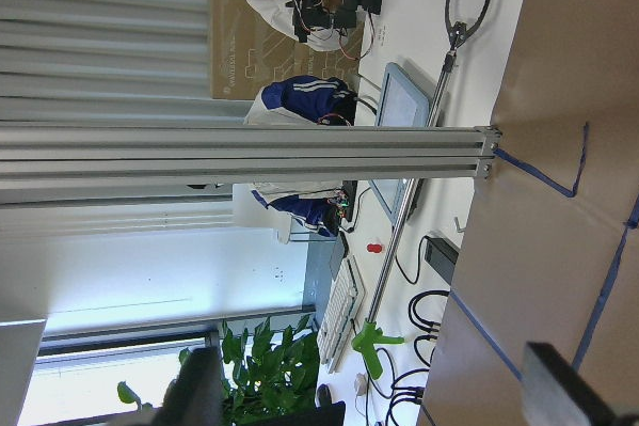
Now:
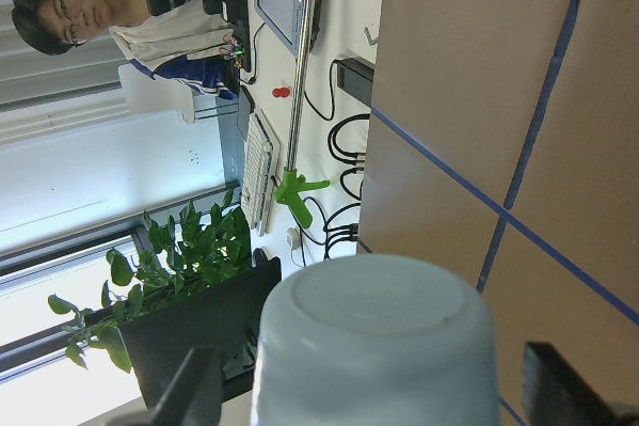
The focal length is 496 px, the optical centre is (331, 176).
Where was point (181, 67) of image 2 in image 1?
[292, 204]
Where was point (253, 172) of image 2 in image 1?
[335, 311]
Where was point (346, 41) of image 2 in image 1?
[437, 222]
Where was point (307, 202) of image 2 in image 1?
[380, 353]
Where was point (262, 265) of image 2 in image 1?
[326, 407]
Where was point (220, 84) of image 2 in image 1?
[320, 223]
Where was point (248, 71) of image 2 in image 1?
[348, 221]
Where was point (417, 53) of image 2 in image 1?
[493, 259]
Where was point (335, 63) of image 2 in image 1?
[425, 238]
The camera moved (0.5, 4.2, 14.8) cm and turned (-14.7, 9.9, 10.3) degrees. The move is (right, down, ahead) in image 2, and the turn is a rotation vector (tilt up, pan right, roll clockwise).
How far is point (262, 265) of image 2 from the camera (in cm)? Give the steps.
Same point in image 1: (326, 407)
Lens distortion: small
Corrected for the turn = (326, 407) rotated by (14.7, -9.9, -10.3) degrees = (271, 273)
Parallax in x = 271 - 262 = 9 px, too small to triangulate
Depth ≈ 98.9 cm
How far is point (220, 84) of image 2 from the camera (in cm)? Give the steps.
Same point in image 1: (320, 223)
Lens distortion: small
Corrected for the turn = (320, 223) rotated by (14.7, -9.9, -10.3) degrees = (230, 104)
Parallax in y = 104 - 84 = 20 px
Pixels from centre = 104 - 176 = -72 px
Depth = (focal length * move down - pixels from centre * move ahead) / parallax = (496 * 4.2 - (-72) * 14.8) / 20 = (2083.2 - (-1065.6)) / 20 = 3148.8 / 20 = 157.4 cm
